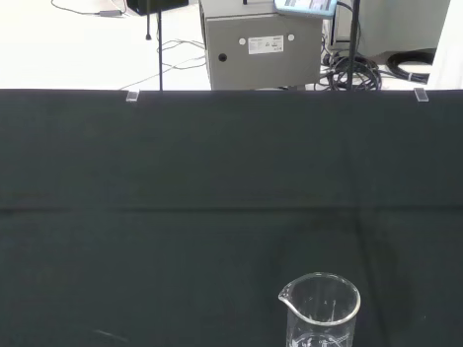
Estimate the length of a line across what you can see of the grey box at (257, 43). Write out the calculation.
Actual span ≈ 43.4 cm
Endpoints: (204, 43), (321, 43)
Span in pixels = 321 - 204 = 117 px
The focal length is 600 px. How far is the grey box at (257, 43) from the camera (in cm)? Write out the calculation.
Depth = focal length * actual span / span in pixels = 600 * 43.4 / 117 = 222.6 cm
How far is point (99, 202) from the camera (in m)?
0.804
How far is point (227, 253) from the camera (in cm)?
73.3
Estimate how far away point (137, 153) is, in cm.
89.6
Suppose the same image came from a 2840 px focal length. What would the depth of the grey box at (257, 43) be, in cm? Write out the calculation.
Depth = focal length * actual span / span in pixels = 2840 * 43.4 / 117 = 1053.5 cm
